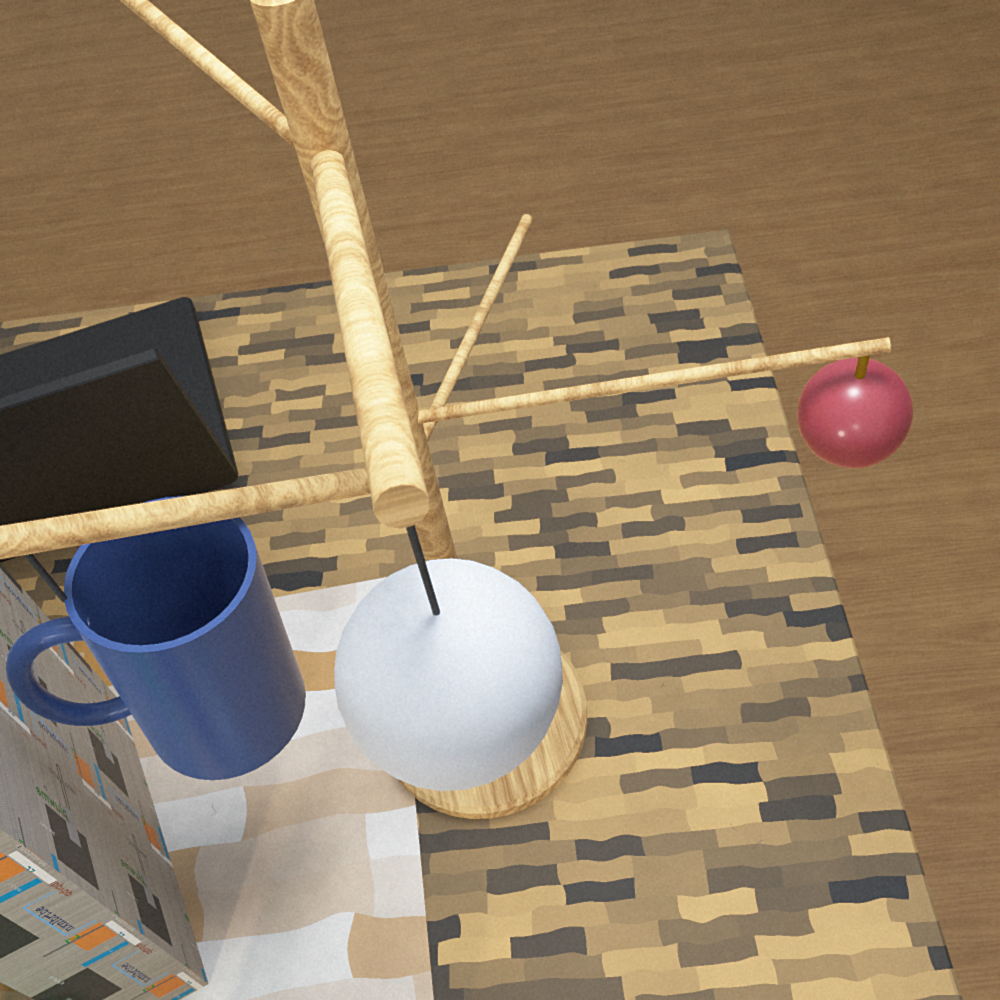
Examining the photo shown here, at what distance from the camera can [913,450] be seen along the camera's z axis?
153.2cm

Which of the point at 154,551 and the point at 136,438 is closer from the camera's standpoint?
the point at 154,551

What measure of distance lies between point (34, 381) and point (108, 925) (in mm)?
533

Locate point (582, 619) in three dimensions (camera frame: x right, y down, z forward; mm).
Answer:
(54, 78, 686)

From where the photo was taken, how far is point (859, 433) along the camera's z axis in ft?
1.275

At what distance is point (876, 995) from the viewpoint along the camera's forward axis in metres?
0.532

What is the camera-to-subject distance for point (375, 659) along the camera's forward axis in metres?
0.240

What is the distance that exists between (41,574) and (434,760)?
21.0 centimetres

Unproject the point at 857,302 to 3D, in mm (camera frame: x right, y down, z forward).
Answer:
(589, -326, 1731)

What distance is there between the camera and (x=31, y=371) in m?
0.879

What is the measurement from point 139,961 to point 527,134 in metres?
1.897

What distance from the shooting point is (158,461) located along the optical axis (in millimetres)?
714

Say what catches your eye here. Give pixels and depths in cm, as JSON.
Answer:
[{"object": "ball", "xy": [448, 675], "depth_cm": 23.4}]

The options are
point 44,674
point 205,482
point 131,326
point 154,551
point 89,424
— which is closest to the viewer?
point 154,551

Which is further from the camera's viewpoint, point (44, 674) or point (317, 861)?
point (317, 861)

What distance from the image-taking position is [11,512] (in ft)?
2.308

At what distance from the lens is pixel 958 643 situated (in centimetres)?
133.8

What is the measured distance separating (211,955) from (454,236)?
156.4 centimetres
